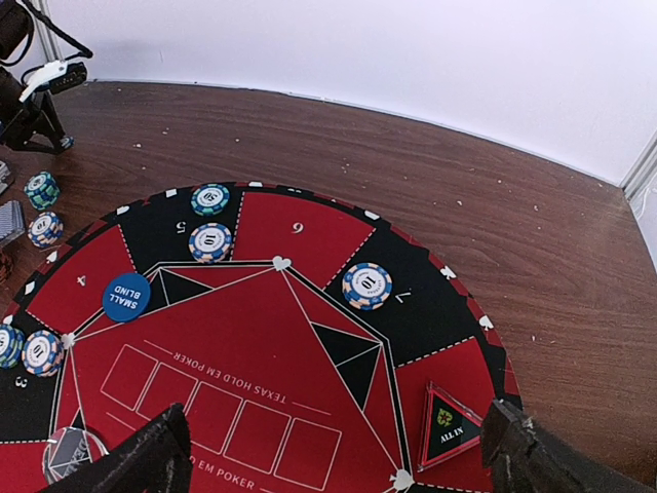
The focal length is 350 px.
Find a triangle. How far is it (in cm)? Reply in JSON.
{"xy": [343, 346], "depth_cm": 26.2}
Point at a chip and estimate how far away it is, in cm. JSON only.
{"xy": [210, 197], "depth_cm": 34.0}
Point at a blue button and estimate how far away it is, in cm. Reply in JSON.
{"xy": [126, 297], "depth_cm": 26.4}
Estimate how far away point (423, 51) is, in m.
0.433
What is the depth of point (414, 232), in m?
0.344
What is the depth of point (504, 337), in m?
0.278
